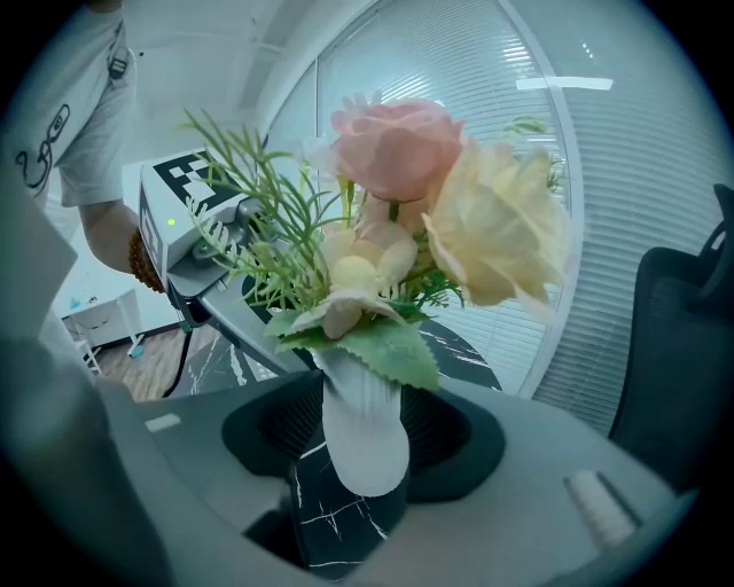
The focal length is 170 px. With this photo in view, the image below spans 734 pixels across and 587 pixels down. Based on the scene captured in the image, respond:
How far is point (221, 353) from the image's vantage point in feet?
1.383

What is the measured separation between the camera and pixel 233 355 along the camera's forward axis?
42.0 centimetres

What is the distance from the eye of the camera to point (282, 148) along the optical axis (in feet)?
3.947

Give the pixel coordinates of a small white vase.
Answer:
[364, 441]

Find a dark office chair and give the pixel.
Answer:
(678, 345)

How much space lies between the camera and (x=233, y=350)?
0.438 m
